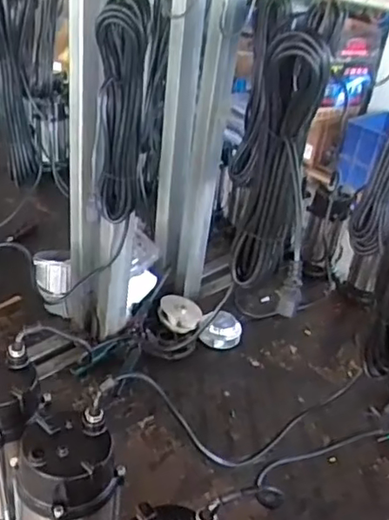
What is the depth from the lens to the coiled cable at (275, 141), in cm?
75.6
